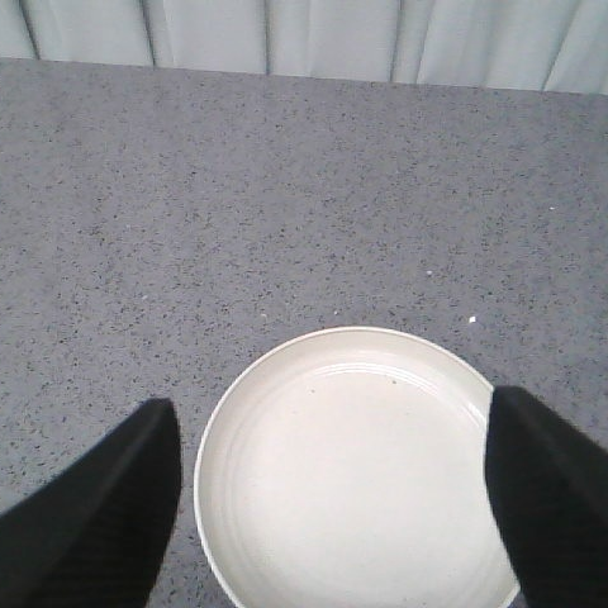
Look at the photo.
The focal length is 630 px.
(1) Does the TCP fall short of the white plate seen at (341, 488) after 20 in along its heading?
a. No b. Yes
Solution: a
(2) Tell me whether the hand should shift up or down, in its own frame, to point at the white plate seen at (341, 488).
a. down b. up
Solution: a
